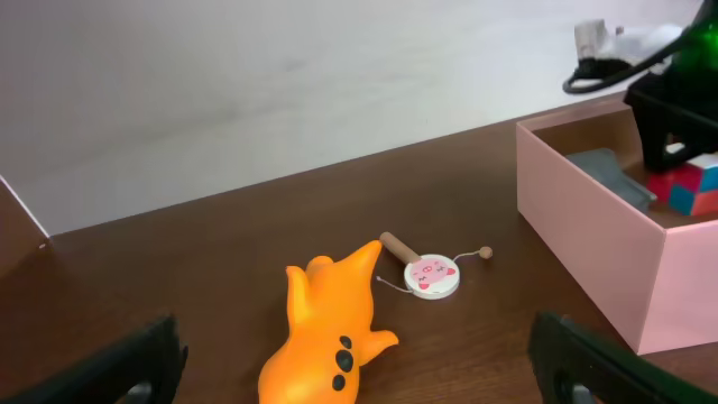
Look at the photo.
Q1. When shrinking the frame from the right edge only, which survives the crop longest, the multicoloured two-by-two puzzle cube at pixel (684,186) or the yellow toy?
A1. The yellow toy

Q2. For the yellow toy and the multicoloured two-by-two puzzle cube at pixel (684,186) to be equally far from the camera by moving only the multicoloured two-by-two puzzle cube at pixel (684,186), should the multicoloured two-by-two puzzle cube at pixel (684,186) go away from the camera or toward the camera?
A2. Toward the camera

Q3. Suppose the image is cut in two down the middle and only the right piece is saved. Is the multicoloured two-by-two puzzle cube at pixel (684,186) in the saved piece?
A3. Yes

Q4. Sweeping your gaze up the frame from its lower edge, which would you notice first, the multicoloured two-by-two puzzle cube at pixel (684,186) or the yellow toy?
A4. The yellow toy

